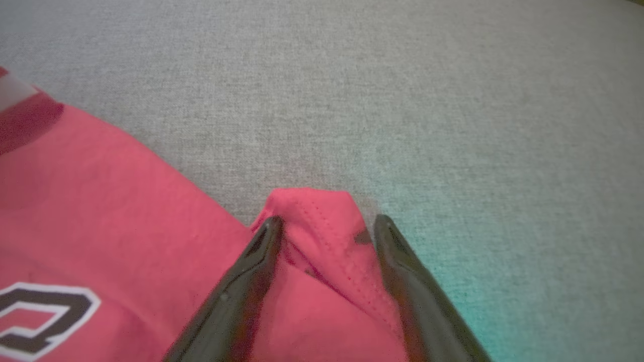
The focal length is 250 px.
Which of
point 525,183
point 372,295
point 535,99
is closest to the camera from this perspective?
point 372,295

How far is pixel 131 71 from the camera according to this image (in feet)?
0.503

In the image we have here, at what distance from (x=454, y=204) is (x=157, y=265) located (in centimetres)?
13.5

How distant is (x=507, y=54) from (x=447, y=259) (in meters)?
0.158

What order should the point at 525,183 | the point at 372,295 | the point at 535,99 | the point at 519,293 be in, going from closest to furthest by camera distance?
the point at 372,295 < the point at 519,293 < the point at 525,183 < the point at 535,99

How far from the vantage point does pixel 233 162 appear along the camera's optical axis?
13.1 centimetres

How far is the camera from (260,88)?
0.151m

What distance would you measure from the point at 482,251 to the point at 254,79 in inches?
6.16

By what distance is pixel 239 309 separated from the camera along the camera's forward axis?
0.067m

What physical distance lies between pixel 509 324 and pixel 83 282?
17.1 cm

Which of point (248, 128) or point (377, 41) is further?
point (377, 41)

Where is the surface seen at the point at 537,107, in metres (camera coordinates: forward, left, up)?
(0.153, -0.136, 0.046)

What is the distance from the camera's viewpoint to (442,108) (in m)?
0.150

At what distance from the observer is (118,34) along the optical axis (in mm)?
167

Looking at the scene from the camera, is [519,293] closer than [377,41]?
Yes

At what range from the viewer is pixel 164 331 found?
8.7 centimetres

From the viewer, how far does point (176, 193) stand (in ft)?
0.351

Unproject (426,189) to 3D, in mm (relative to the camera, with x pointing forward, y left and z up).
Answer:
(128, -54, -5)

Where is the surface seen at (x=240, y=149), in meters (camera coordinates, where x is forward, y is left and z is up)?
(0.134, 0.044, 0.016)

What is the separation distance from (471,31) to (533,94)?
2.55 inches

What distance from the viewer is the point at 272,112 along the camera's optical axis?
14.4cm

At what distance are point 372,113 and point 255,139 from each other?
0.069 meters
